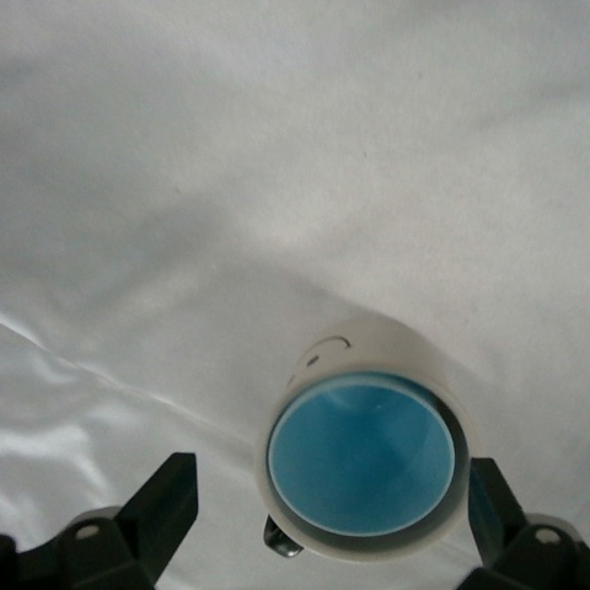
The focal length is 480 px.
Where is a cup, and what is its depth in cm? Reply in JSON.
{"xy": [355, 435], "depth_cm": 25.9}
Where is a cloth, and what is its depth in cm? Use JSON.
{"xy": [208, 181], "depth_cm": 25.3}
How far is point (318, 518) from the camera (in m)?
0.210
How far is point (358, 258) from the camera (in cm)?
26.1
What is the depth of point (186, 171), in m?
0.252
